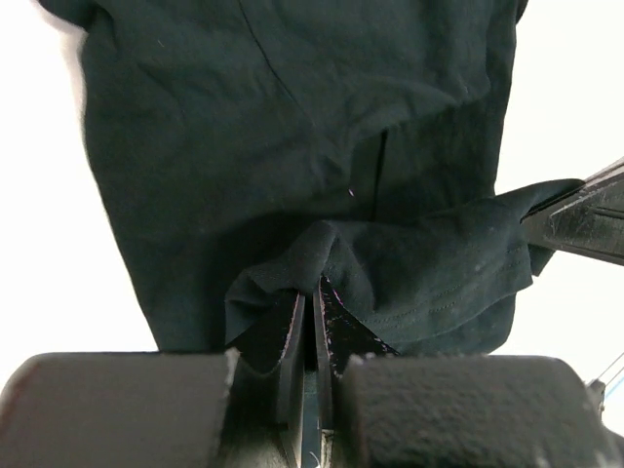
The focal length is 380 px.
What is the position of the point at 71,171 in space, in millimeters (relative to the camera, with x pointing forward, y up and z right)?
(140, 23, -80)

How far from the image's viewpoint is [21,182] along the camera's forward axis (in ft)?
0.437

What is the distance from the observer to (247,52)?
0.524ft

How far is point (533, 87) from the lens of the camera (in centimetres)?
29.6

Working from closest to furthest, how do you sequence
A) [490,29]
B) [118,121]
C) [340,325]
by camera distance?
1. [340,325]
2. [118,121]
3. [490,29]

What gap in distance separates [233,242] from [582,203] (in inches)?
6.69

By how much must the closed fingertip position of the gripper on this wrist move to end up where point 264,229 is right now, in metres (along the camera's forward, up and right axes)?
(0.030, 0.020, -0.015)

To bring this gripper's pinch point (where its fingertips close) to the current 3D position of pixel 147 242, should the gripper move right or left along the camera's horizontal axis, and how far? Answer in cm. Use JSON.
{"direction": "left", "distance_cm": 5.9}

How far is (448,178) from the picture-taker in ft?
0.759

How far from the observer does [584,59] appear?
331 mm

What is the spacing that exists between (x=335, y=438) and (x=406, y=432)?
3.2 cm

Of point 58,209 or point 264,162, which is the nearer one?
point 58,209

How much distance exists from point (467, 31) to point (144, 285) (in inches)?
8.18

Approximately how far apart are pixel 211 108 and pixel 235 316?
0.082 meters

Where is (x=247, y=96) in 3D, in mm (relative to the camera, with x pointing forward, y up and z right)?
(164, 58, -23)

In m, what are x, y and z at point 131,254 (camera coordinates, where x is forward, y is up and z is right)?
(0.155, -0.007, -0.067)

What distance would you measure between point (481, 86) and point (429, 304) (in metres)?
0.131

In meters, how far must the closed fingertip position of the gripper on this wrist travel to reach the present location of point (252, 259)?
0.035

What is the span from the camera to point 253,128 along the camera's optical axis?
168 millimetres

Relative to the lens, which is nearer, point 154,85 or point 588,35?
point 154,85

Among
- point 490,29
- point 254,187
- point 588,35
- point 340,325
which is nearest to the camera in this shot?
point 340,325

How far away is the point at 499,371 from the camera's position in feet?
0.118

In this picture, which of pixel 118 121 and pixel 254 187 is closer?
pixel 118 121

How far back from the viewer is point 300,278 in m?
0.130

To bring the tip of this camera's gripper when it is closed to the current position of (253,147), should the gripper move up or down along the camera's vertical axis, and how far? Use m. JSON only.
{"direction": "up", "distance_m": 0.055}

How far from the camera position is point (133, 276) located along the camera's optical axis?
158mm

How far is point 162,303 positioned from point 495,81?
0.222m
